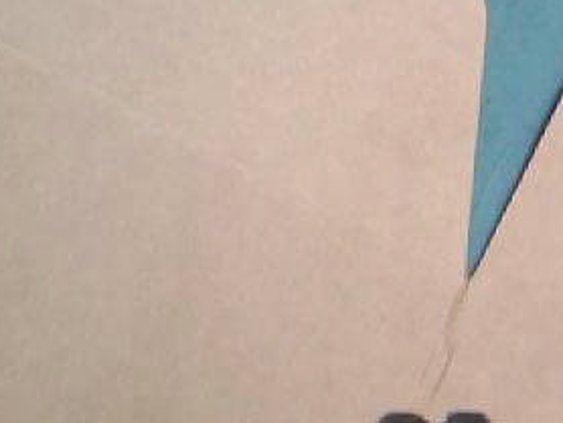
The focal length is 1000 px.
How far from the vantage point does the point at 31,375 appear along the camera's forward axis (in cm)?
29.1

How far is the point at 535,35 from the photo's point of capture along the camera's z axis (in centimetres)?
33.2

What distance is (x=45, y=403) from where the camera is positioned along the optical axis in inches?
11.41

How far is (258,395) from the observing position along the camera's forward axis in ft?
0.973

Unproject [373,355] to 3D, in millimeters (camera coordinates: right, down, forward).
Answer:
(28, 44, 304)

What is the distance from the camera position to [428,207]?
316 mm

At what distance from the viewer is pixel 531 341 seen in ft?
1.018

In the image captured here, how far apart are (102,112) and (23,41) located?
1.20 inches

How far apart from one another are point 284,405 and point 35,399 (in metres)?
0.069

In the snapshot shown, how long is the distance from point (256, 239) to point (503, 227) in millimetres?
80

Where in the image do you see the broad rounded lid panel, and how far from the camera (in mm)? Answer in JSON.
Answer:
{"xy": [161, 227], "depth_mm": 304}

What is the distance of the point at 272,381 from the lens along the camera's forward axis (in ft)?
0.978

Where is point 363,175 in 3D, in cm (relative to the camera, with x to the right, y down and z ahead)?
(2.6, -1.2, 31.6)

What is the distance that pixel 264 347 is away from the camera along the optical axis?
30.0cm

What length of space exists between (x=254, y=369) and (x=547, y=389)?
0.303 feet
